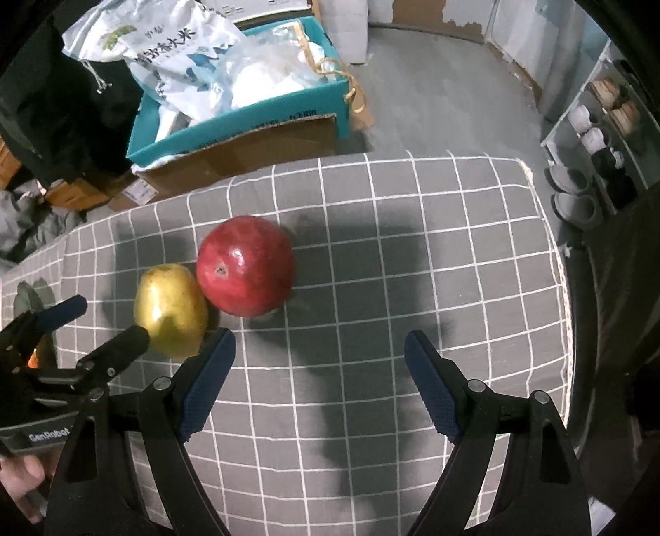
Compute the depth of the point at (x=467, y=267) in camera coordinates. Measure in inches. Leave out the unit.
7.3
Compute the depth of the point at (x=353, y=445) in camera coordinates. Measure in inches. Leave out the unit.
6.6
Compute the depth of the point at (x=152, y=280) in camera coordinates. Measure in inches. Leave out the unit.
6.0
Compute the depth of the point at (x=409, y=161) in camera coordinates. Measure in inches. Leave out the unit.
7.7
